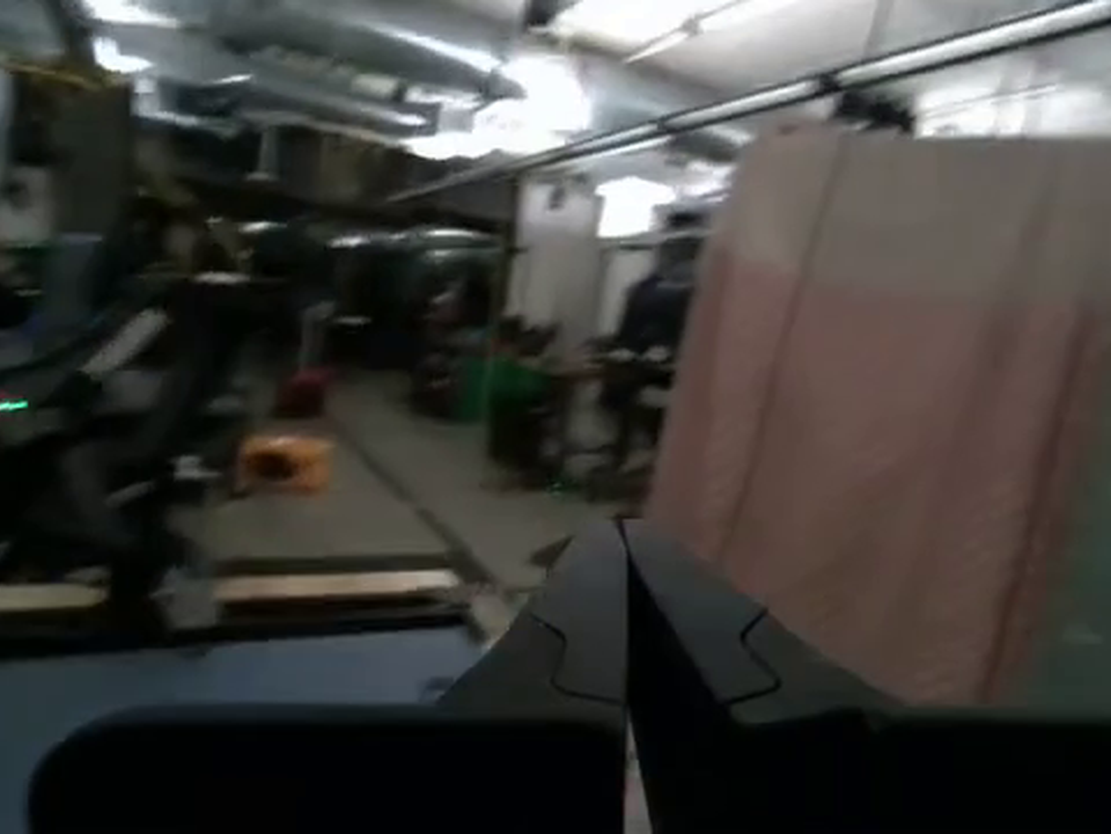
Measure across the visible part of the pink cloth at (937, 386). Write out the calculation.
Actual span ≈ 86.2 cm
Endpoints: (694, 313), (1084, 430)
Span in pixels = √((1084 - 694)² + (430 - 313)²) = 407 px
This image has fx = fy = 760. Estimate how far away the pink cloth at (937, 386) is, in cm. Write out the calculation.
Depth = focal length · actual span / span in pixels = 760 · 86.2 / 407 = 161.0 cm
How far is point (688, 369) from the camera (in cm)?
193.1
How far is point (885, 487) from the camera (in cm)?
165.9
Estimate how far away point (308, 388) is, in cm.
568.2
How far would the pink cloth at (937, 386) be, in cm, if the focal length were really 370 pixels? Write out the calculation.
Depth = focal length · actual span / span in pixels = 370 · 86.2 / 407 = 78.4 cm
